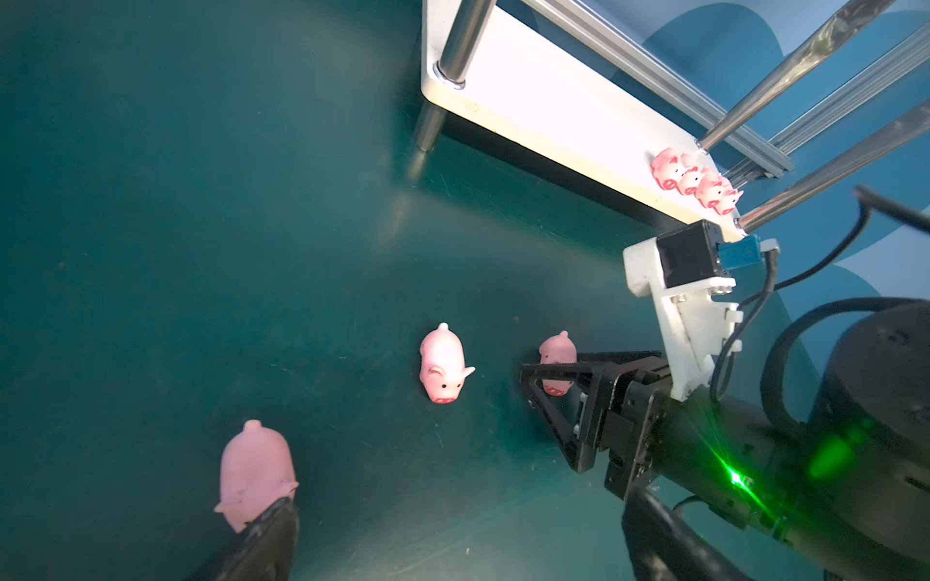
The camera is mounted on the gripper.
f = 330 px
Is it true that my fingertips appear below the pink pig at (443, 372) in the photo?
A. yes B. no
A.
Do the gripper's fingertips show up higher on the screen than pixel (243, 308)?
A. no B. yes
A.
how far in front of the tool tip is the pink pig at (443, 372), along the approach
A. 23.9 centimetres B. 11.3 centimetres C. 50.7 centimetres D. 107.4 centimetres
B.
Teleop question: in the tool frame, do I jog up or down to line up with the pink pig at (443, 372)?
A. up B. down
B.
